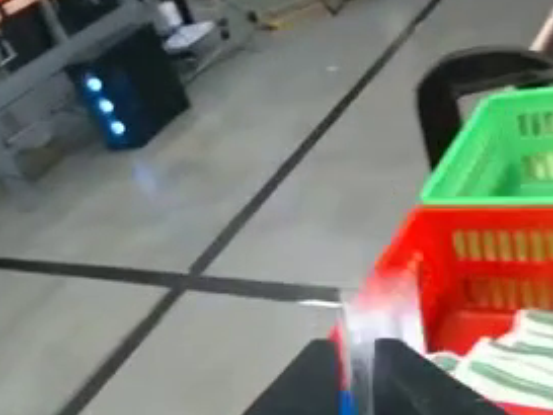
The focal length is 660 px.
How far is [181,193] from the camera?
9.290 ft

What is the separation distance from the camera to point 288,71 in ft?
11.879

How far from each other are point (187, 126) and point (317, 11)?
4.555 feet

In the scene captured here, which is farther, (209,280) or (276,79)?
(276,79)

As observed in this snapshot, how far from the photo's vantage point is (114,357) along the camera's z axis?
1966 millimetres

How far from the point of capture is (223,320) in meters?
1.912

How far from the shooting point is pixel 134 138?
3541 mm

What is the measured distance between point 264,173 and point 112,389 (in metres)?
1.144

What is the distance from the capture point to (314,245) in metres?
2.069

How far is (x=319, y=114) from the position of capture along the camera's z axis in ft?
9.776

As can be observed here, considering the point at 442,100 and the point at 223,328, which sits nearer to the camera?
the point at 442,100

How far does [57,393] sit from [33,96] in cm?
224.9

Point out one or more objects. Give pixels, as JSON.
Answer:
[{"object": "packet", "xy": [391, 320]}]

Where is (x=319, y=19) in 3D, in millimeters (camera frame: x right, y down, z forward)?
(271, -1178, 4225)

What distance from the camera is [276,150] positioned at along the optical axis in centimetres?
283.0

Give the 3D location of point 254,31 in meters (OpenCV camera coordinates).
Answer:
(-0.145, -1.171, 4.499)

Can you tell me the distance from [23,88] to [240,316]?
2.141 metres

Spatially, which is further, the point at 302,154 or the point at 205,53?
the point at 205,53
